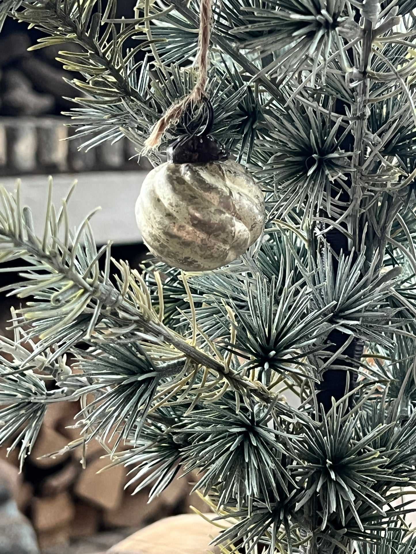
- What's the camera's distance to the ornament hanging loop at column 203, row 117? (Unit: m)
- 0.207 metres.
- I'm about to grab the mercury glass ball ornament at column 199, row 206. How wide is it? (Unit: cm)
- 2.9 centimetres.
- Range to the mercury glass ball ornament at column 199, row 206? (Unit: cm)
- 19.4 centimetres.
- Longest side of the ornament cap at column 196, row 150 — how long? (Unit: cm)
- 1.4 centimetres.
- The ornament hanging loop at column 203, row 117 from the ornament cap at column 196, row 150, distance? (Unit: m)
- 0.010 metres.
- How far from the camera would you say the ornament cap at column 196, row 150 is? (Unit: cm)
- 20.1 centimetres.
